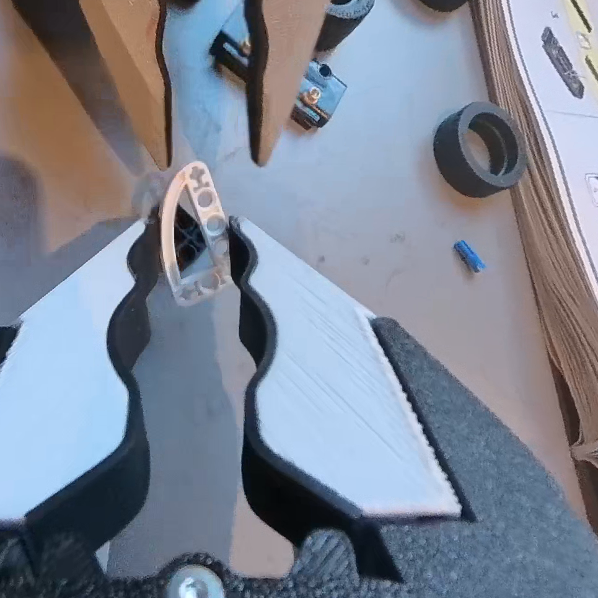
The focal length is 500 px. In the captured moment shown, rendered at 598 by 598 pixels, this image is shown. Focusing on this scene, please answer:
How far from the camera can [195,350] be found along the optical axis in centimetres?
17.3

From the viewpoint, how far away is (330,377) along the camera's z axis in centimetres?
8.7

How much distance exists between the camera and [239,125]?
0.194 m

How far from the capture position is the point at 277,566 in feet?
0.585

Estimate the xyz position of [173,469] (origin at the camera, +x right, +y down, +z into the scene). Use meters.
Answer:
(-0.043, 0.056, 0.163)

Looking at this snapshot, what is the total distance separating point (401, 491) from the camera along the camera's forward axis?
0.072 metres

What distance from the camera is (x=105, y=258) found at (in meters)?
0.108

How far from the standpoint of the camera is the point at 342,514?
6.8 cm

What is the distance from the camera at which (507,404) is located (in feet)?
0.809

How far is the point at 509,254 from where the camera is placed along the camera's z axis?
262mm

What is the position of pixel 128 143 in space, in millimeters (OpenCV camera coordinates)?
(-63, -57, 169)

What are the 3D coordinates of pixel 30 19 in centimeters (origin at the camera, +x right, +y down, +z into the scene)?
(-9.5, -9.9, 15.5)
